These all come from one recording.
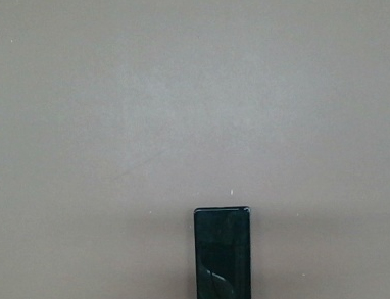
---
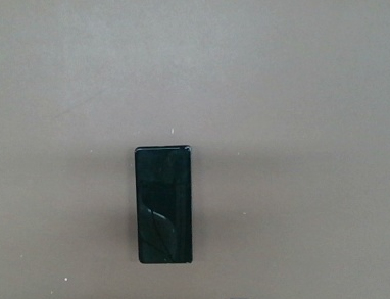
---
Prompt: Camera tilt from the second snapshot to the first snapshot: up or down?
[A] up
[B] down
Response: A

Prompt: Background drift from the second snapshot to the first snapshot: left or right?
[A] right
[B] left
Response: A

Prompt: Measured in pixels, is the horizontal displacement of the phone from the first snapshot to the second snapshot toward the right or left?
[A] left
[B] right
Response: A

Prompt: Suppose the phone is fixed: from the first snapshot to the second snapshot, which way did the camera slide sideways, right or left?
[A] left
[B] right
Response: B

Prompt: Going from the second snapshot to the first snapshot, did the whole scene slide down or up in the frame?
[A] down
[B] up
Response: A

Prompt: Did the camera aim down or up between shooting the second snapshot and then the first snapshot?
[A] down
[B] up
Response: B

